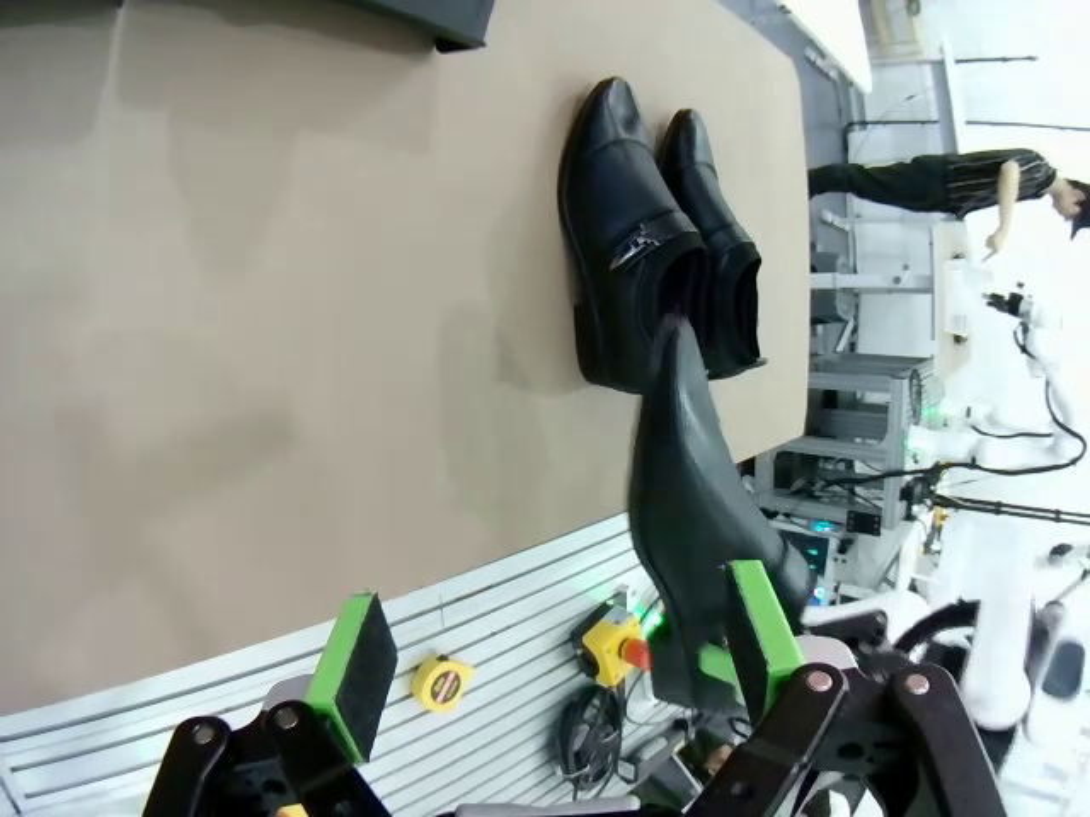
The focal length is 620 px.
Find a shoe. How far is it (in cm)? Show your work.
Location: (637, 247)
Edge pixels: (568, 243), (695, 226)
Span in pixels = sqrt((695 - 568)^2 + (243 - 226)^2) = 128 px
True span: about 10.3 cm
Distance from the camera = focal length * true span / span in pixels = 620 * 10.3 / 128 = 49.9 cm
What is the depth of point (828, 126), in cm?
321.4
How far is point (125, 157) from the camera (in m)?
0.254
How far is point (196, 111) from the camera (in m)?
0.278
